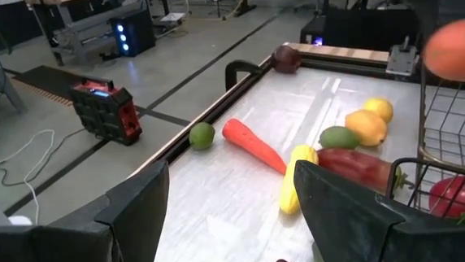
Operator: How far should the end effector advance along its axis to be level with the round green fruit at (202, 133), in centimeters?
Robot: 35 cm along the approach axis.
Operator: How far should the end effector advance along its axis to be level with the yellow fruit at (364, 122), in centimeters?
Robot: 32 cm along the approach axis.
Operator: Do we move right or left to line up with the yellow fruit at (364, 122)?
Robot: Pretty sure it's right.
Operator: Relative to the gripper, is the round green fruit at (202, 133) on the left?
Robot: Yes.
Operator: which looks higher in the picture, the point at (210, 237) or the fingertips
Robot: The fingertips are higher in the picture.
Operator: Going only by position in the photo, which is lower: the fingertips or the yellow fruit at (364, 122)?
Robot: In the photo, the fingertips appear lower than the yellow fruit at (364, 122).
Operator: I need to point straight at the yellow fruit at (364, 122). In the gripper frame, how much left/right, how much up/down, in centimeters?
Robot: The alignment correction needed for the yellow fruit at (364, 122) in the gripper's own frame is 25 cm to the right and 9 cm down.
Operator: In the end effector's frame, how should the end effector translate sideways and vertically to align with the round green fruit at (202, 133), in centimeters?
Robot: It's 2 cm to the left and 12 cm down.
